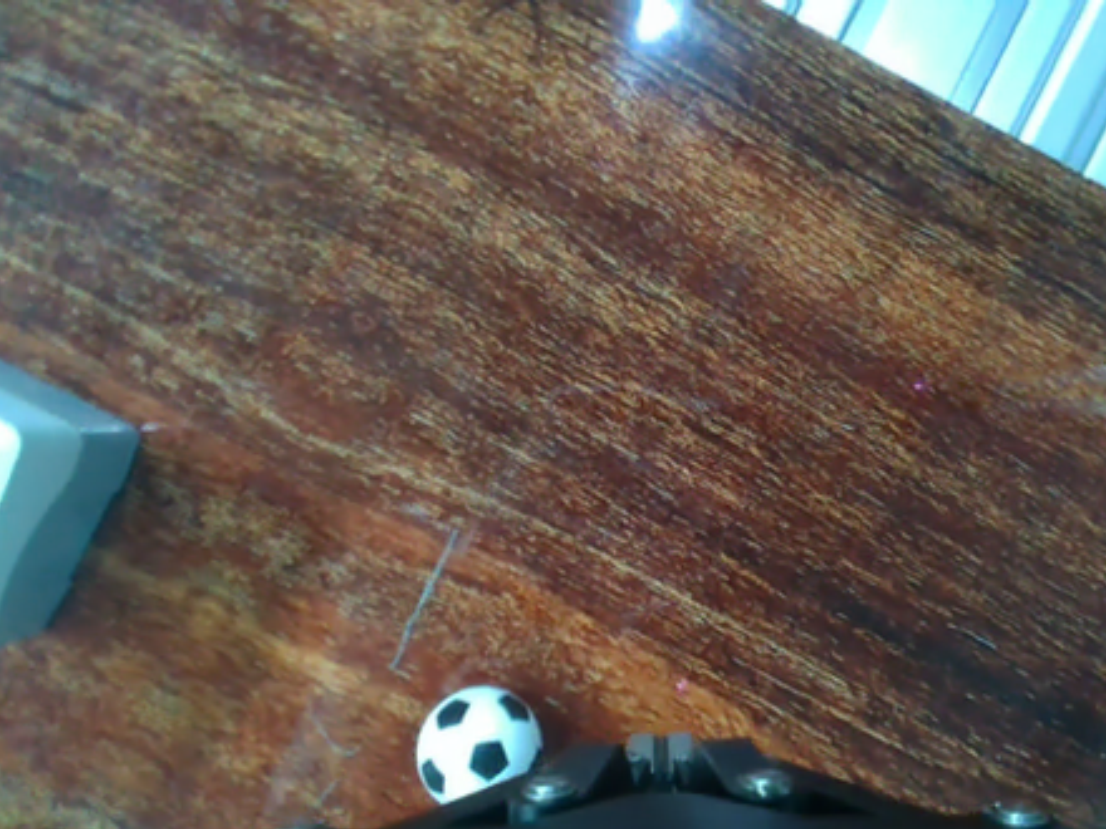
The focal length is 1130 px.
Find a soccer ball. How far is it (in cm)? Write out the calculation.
Location: (478, 749)
Edge pixels: (417, 761), (534, 716)
Size in pixels = sqrt((534 - 417)^2 + (761 - 716)^2) = 125 px
Real size ≈ 3.4 cm
Depth = focal length * real size / size in pixels = 1130 * 3.4 / 125 = 30.7 cm
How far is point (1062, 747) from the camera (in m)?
0.36
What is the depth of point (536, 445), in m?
0.35
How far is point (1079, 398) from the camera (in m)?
0.35
